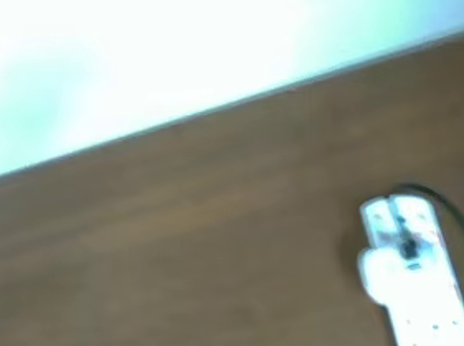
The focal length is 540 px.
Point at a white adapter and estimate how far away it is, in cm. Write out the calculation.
Pixel: (407, 266)
Opposite edges: (389, 314), (459, 291)
Apparent size = √((459 − 389)² + (314 − 291)²) = 74 px
Actual size ≈ 6.9 cm
Distance = focal length × actual size / apparent size = 540 × 6.9 / 74 = 50.4 cm
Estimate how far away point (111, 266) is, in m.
0.614
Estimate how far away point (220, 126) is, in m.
0.656
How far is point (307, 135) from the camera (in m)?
0.625
